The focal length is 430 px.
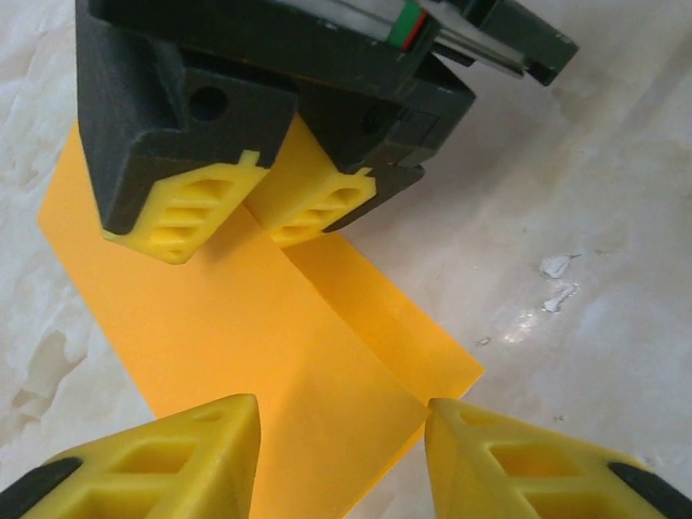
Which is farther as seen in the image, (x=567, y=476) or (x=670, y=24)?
(x=670, y=24)

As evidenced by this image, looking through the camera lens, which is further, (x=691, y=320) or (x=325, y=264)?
(x=325, y=264)

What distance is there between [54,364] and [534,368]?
19.6 centimetres

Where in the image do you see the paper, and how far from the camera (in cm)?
[271,346], 11.0 cm

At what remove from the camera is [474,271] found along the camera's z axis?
137 mm

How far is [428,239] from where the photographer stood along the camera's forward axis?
0.144 metres

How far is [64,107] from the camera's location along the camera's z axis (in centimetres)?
23.2

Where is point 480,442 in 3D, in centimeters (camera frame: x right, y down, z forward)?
(2.4, 3.0, 7.0)

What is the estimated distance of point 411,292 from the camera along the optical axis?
0.466 ft

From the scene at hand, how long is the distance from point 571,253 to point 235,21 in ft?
0.381

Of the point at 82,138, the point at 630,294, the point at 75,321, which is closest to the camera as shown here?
the point at 82,138

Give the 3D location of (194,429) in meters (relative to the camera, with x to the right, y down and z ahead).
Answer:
(-0.025, 0.029, 0.074)

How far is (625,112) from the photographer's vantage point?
133 millimetres

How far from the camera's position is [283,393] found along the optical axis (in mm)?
107

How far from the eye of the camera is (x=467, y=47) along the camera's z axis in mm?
82

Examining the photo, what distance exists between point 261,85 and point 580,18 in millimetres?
137

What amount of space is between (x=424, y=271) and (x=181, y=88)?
0.329 ft

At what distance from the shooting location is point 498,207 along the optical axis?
0.457ft
